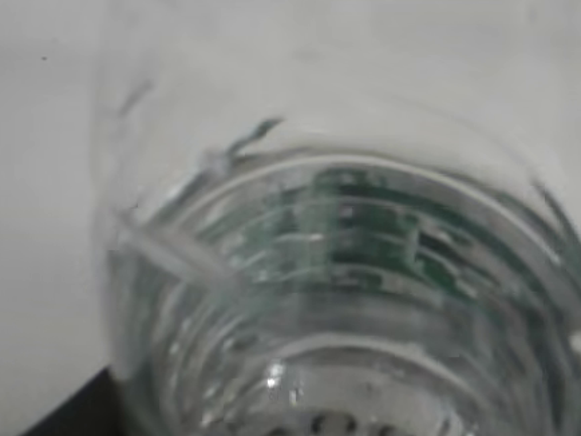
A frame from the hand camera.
What's the depth of the surface at (97, 195) in this frame?
A: 34.8 cm
B: 19.7 cm

B

Order the surface at (42, 19) and the surface at (97, 142) by distance to the camera: which is closest?
A: the surface at (42, 19)
B: the surface at (97, 142)

B

The surface at (97, 142) from the surface at (87, 72), distance?
A: 1.2 cm
B: 4.4 cm
C: 2.3 cm

B

